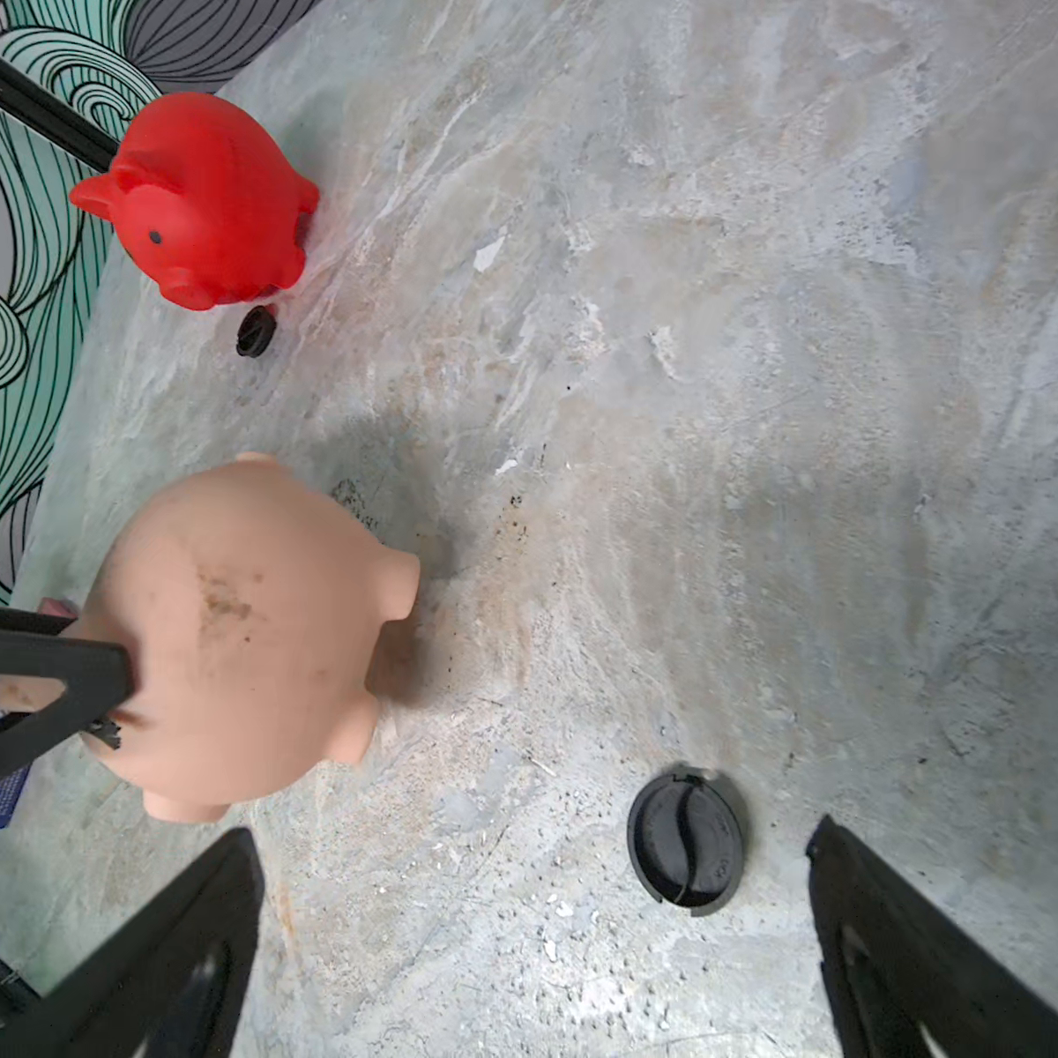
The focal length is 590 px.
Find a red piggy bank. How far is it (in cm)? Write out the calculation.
Location: (202, 196)
Edges: (142, 270), (274, 142)
Size in pixels = √((274 − 142)² + (270 − 142)²) = 184 px
Real size ≈ 11.2 cm
Distance from the camera = focal length × real size ÷ size in pixels = 590 × 11.2 ÷ 184 = 35.9 cm
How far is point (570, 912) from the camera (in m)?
0.201
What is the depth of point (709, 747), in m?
0.192
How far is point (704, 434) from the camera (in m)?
0.220
